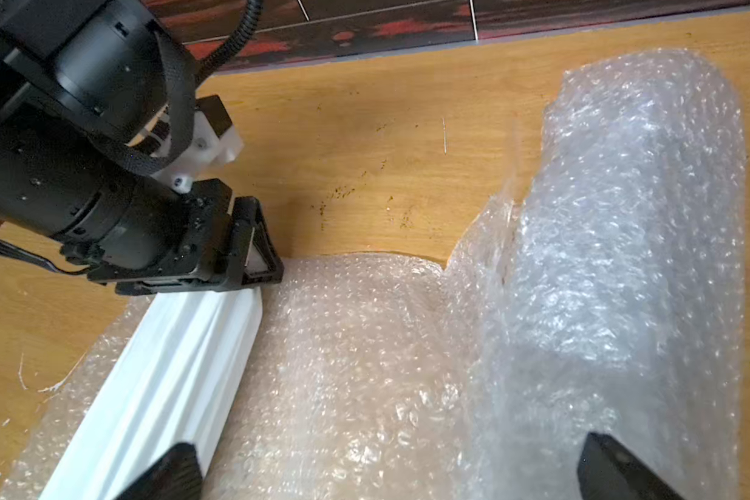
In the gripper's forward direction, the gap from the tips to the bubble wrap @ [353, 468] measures 0.106 m.
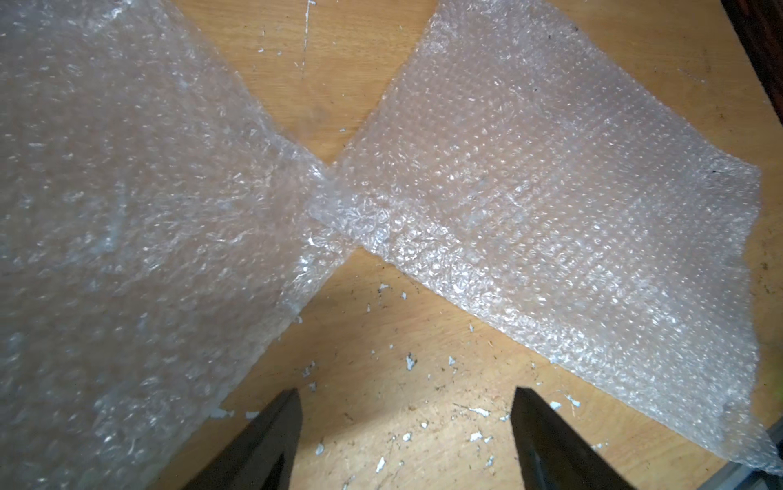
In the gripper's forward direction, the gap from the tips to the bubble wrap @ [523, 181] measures 0.161 m.
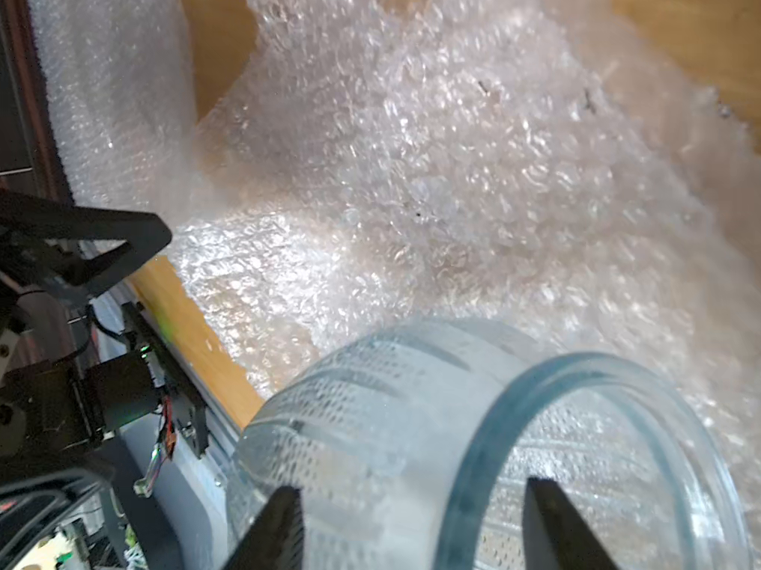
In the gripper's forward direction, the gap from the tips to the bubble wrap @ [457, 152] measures 0.100 m.
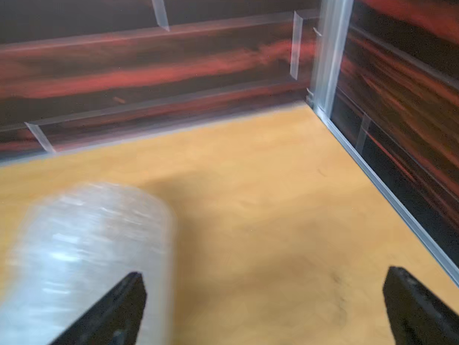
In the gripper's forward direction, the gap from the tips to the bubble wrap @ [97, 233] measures 0.067 m.
